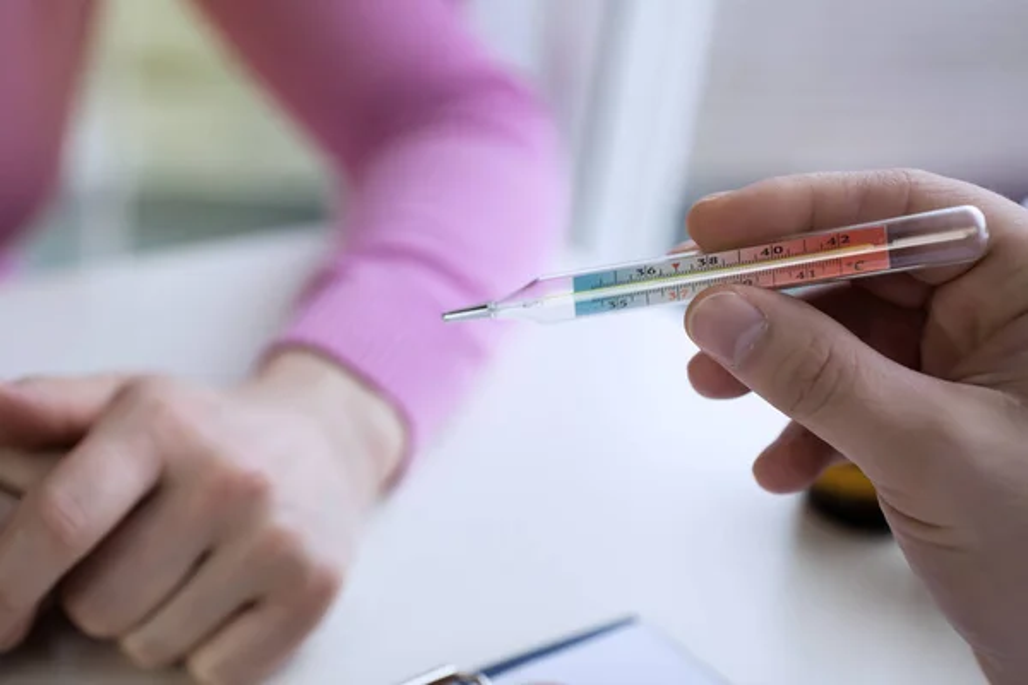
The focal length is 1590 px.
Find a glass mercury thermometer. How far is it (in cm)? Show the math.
Position in the image: (751, 268)
Opposite edges: (448, 314), (987, 232)
Apparent span = sqrt((987 - 448)**2 + (314 - 232)**2) = 545 px
Physical span ~ 12.2 cm
Depth = focal length * physical span / apparent span = 1590 * 12.2 / 545 = 35.6 cm
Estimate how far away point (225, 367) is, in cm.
53.3
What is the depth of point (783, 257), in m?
0.356
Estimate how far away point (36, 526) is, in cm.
37.6
